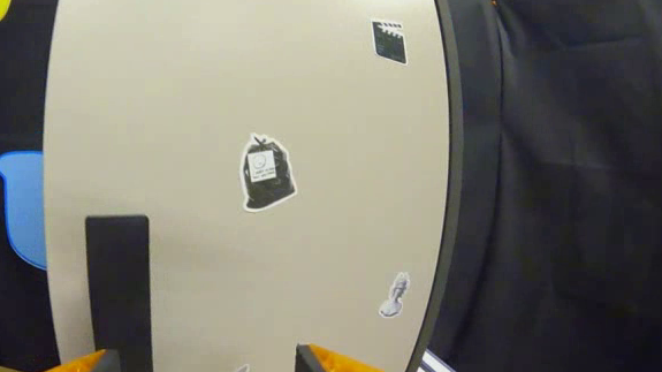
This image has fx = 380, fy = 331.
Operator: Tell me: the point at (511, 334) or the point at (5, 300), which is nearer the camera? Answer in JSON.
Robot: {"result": "point at (5, 300)"}
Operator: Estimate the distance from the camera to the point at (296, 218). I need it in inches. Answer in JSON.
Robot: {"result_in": 10.6}
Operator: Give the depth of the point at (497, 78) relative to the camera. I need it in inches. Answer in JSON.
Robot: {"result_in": 34.9}
